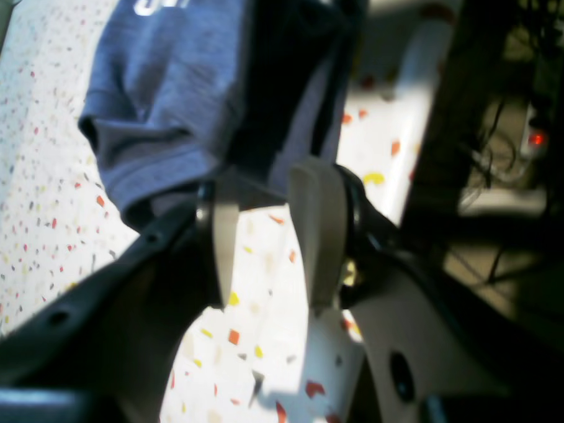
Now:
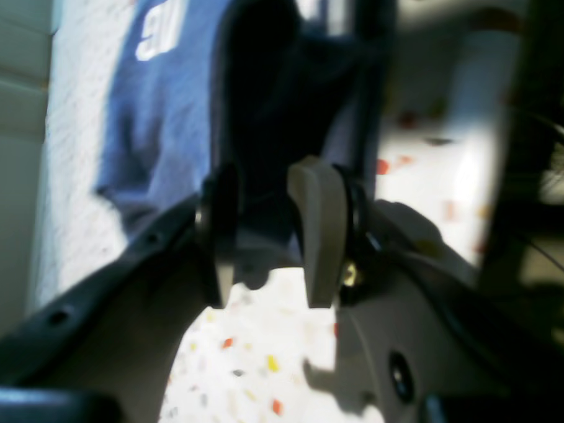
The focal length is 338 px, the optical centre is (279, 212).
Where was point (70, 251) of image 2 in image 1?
[6, 224]
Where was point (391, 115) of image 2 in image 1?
[355, 80]
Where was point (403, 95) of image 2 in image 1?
[367, 65]
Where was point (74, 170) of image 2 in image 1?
[23, 140]
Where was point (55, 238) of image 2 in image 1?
out of view
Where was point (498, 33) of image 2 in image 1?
[438, 22]
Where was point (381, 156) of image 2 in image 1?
[346, 112]
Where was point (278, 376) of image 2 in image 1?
[240, 310]
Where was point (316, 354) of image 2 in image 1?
[278, 284]
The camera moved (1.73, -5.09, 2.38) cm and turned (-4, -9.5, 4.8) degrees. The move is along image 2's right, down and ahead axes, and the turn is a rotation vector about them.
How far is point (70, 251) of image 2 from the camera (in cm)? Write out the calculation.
Match in image 1: (6, 224)
Lens distortion: small
With the camera's turn undone = (6, 224) rotated by (4, 9.5, -4.8) degrees = (89, 219)
Parallax in y = 219 - 251 = -32 px
Pixels from centre = 219 - 212 = 7 px
Depth = (focal length * move down - pixels from centre * move ahead) / parallax = (338 * (-5.09) - 7 * 2.38) / (-32) = (-1720.42 - 16.66) / (-32) = -1737.08 / (-32) = 54.3 cm
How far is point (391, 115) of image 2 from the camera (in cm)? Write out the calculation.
Match in image 1: (355, 80)
Lens distortion: small
With the camera's turn undone = (355, 80) rotated by (4, 9.5, -4.8) degrees = (407, 35)
Parallax in y = 35 - 115 = -80 px
Pixels from centre = 35 - 212 = -177 px
Depth = (focal length * move down - pixels from centre * move ahead) / parallax = (338 * (-5.09) - (-177) * 2.38) / (-80) = (-1720.42 - (-421.26)) / (-80) = -1299.16 / (-80) = 16.2 cm
